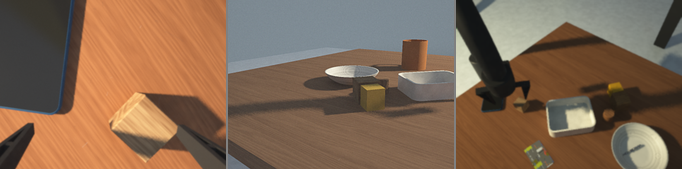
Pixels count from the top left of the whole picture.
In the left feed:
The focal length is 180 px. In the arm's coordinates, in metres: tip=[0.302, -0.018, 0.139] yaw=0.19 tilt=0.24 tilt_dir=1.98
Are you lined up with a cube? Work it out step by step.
Cube: at (142, 126)
Spot straight below the gripper: (104, 116)
Error right in the picture ≈ 0.027 m
Error up in the picture ≈ -0.001 m
Picture right, in the arm's axes = (cos(yaw), sin(yaw)) = (cos(0.19), sin(0.19)) = (0.982, 0.189)
Picture up, in the arm's axes = (-sin(yaw), cos(yaw)) = (-0.189, 0.982)
Move = error right × picture right + error up × picture up = 0.027 × (0.982, 0.189) + (-0.001) × (-0.189, 0.982) = (0.027, 0.004) m
New position = tip + move = (0.302, -0.018) + (0.027, 0.004) = (0.329, -0.014) m
Distance to move = √(0.027² + 0.004²) = 0.027 m
Lined up (within 0.02 m)? 0.027 ≥ 0.02, so no
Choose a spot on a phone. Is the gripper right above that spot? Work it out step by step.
Phone: at (28, 50)
Spot straight below the gripper: (104, 116)
Error right in the picture ≈ -0.068 m
Error up in the picture ≈ 0.059 m
Picture right, in the arm's axes = (cos(yaw), sin(yaw)) = (cos(0.19), sin(0.19)) = (0.982, 0.189)
Picture up, in the arm's axes = (-sin(yaw), cos(yaw)) = (-0.189, 0.982)
Move = error right × picture right + error up × picture up = -0.068 × (0.982, 0.189) + 0.059 × (-0.189, 0.982) = (-0.078, 0.045) m
New position = tip + move = (0.302, -0.018) + (-0.078, 0.045) = (0.224, 0.027) m
Distance to move = √((-0.078)² + 0.045²) = 0.090 m
Lined up (within 0.02 m)? 0.090 ≥ 0.02, so no
